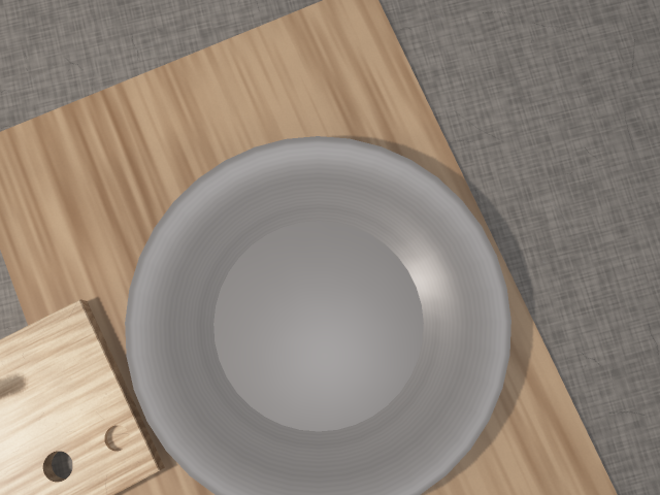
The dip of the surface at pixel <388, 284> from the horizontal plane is 0 degrees.
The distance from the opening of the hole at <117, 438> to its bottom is 0.4cm.
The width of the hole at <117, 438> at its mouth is 1.1cm.
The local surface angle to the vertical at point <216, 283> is 65 degrees.
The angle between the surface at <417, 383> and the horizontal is 25 degrees.
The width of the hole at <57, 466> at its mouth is 1.3cm.
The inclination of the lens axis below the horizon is 80 degrees.
